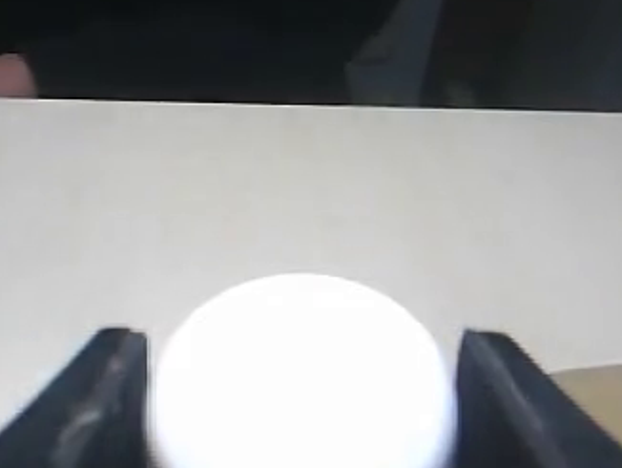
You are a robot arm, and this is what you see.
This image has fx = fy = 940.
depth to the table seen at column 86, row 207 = 56.3cm
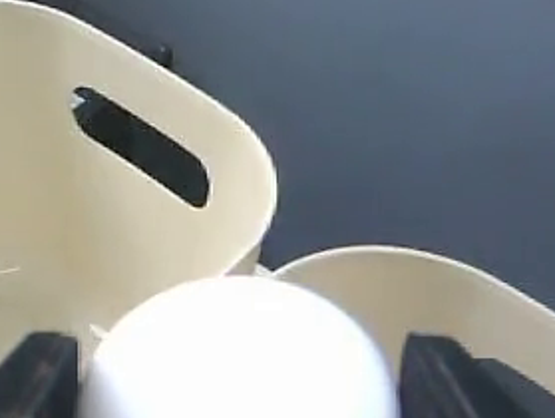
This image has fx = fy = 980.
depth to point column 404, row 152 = 85.0cm
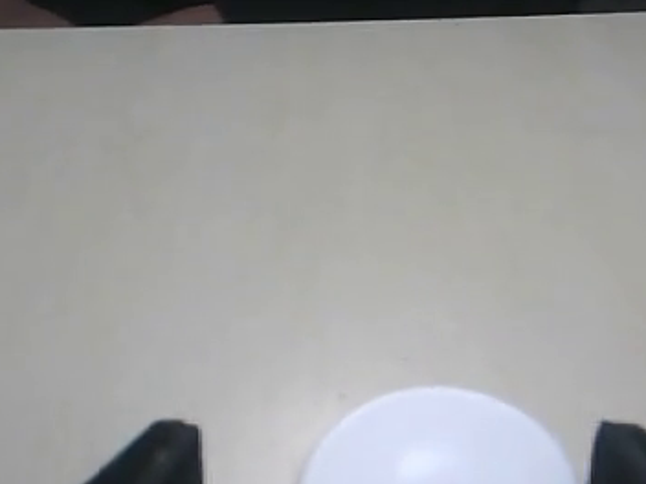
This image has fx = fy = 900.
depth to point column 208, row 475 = 30.1cm
